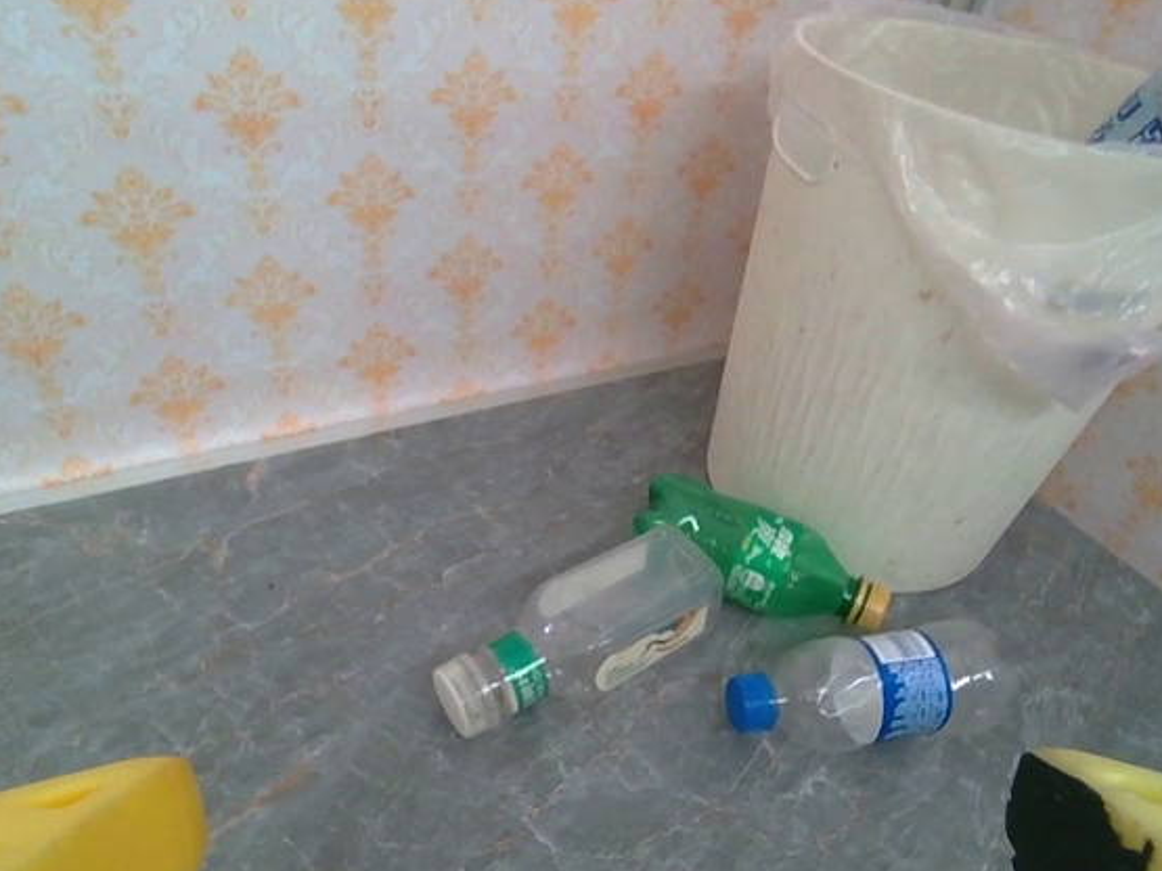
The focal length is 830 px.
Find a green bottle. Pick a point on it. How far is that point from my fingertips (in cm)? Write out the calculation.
Where the fingertips would meet: pixel (599, 796), depth ≈ 9.4 cm
Green bottle: pixel (781, 572), depth ≈ 49.0 cm
Ahead = object depth − fingertip depth = 49.0 − 9.4 = 39.6 cm
Right of the fingertips ≈ 11.4 cm
Down from the fingertips ≈ 1.3 cm
Distance = √(ahead² + right² + down²) = √(39.6² + 11.4² + 1.3²) = 41.2 cm
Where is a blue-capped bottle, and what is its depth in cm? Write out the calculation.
Pixel: (842, 694)
Edge pixels: (728, 709), (1012, 670)
Apparent span = √((1012 − 728)² + (709 − 670)²) = 287 px
Actual span ≈ 15.9 cm
Distance = focal length × actual span / apparent span = 830 × 15.9 / 287 = 46.0 cm
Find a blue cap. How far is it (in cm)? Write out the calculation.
Pixel: (750, 694)
Edge pixels: (751, 673), (751, 731)
Apparent span = 731 − 673 = 58 px
Actual span ≈ 3.0 cm
Distance = focal length × actual span / apparent span = 830 × 3.0 / 58 = 42.9 cm
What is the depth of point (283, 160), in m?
0.51
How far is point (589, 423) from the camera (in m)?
0.66
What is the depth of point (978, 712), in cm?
44.2
